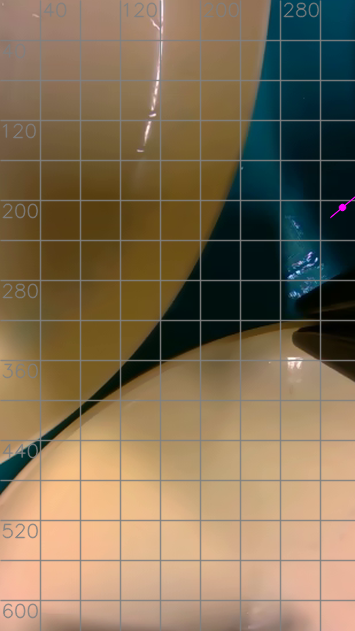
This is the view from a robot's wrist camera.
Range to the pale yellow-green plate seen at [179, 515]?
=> 10.8 centimeters
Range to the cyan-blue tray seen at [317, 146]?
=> 10.0 centimeters
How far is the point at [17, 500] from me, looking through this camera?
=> 9.4 centimeters
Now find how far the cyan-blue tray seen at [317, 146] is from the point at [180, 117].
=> 4.5 centimeters
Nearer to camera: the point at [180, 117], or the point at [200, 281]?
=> the point at [180, 117]
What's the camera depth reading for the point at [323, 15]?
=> 9.3 centimeters
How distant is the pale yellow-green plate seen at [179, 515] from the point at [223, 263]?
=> 7.4 centimeters
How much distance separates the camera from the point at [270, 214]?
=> 10.0 centimeters
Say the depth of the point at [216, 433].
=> 10.5 centimeters
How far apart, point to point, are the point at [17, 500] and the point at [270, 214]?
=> 10.0 centimeters
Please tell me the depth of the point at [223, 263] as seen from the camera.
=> 9.9 centimeters
